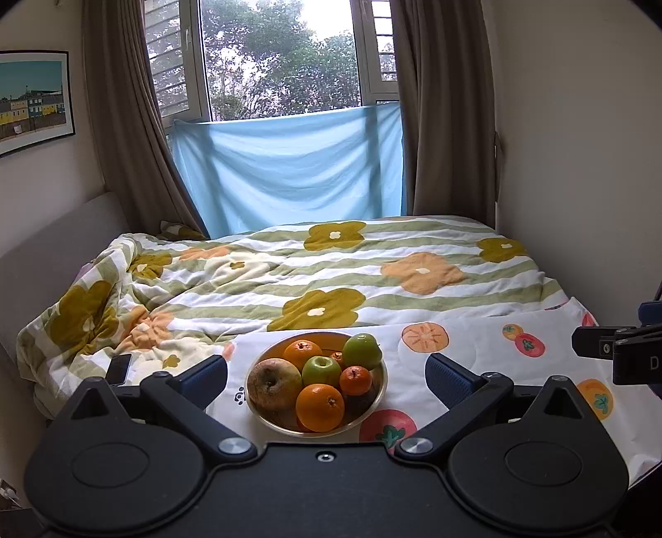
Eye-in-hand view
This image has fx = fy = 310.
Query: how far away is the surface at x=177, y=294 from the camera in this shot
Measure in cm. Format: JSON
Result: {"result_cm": 109.1}
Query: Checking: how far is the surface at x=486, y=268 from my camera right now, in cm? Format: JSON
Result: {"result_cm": 101.2}
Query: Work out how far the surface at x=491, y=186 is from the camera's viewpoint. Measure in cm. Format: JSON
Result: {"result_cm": 142.1}
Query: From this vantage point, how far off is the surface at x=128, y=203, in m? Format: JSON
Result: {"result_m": 1.502}
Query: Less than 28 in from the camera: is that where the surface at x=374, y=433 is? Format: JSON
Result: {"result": true}
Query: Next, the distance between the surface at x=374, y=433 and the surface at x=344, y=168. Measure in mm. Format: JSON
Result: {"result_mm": 1522}
